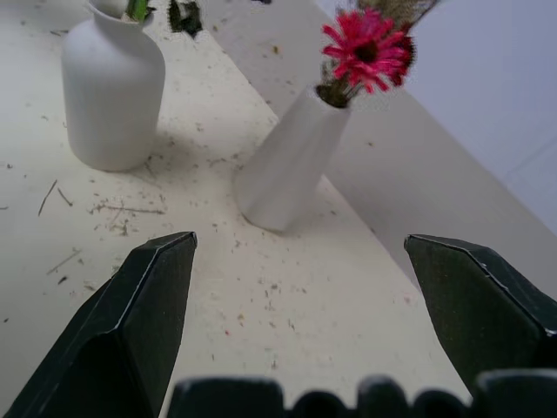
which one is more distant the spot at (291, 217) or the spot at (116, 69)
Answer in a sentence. The spot at (291, 217) lies farther out.
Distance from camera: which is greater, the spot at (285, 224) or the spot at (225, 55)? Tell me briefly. The spot at (225, 55), I'd say.
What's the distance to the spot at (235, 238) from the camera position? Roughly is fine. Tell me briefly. About 33cm.
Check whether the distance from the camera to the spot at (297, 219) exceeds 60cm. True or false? False.
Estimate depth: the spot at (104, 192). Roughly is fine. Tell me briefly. Looks like 30cm.
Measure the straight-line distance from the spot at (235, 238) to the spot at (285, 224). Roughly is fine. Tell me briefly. Estimated: 5cm.
